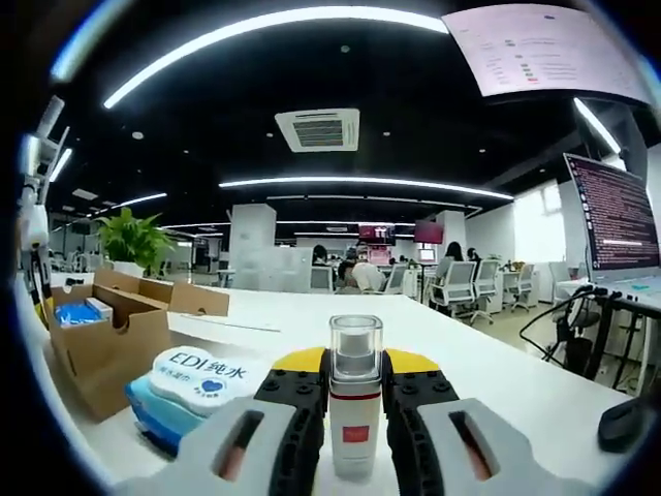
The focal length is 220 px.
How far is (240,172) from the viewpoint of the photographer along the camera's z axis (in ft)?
10.920

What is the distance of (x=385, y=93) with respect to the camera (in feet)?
5.971

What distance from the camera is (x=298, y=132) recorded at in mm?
2328

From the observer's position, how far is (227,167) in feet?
10.256

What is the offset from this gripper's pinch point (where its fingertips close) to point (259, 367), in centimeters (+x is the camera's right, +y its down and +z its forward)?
(-8.1, 3.5, 1.7)

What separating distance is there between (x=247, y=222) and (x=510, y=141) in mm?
5493

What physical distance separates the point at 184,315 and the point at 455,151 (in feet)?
11.487

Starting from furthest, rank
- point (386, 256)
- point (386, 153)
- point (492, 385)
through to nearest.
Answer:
point (386, 256) → point (386, 153) → point (492, 385)

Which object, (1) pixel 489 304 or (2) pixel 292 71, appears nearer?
(2) pixel 292 71

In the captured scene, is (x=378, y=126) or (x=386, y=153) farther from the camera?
(x=386, y=153)

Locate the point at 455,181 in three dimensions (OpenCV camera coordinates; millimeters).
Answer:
(2057, -1342, 3632)

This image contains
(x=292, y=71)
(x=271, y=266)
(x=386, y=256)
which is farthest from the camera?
(x=386, y=256)

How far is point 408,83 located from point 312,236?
3369 mm

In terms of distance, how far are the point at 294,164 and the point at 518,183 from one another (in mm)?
4361

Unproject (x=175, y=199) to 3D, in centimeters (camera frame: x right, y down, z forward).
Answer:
(-405.6, -122.1, 381.8)

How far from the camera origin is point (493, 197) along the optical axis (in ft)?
13.296

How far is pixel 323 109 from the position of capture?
6.565 ft

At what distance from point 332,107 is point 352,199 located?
257.7 centimetres

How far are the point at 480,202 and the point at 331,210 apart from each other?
3.479 m

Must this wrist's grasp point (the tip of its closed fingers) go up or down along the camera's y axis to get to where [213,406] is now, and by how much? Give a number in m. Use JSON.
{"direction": "down", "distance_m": 0.036}

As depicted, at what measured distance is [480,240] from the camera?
15.479 feet

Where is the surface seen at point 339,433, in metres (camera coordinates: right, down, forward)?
(-0.005, 0.099, 0.089)

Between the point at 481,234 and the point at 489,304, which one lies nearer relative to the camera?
the point at 489,304

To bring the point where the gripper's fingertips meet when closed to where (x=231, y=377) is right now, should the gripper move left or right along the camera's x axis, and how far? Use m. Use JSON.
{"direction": "left", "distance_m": 0.093}

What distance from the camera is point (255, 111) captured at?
6.479 ft

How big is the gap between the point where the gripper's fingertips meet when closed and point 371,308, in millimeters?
608

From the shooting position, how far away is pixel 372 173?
3.578 m
